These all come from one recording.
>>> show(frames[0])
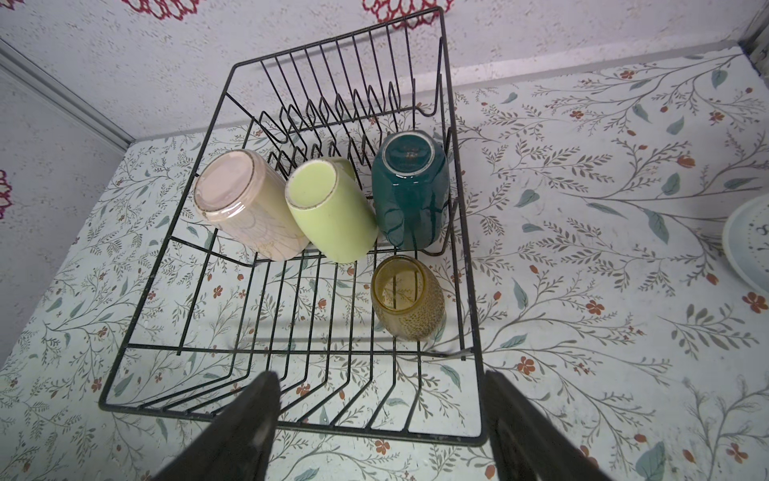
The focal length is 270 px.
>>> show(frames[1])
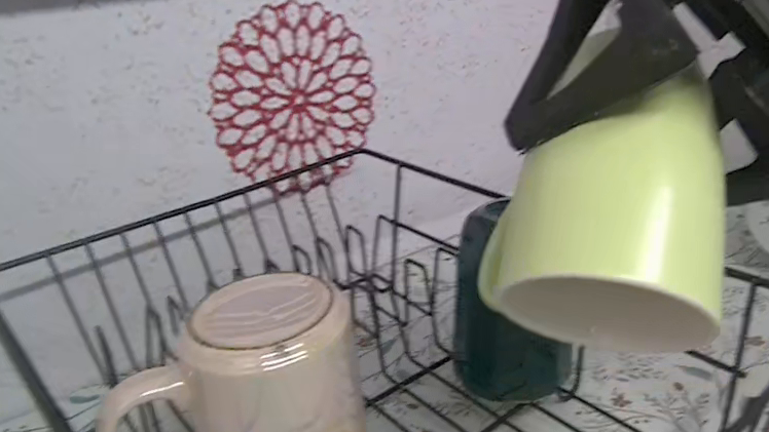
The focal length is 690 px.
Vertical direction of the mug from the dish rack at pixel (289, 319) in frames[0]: up
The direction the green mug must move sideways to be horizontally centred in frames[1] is left.
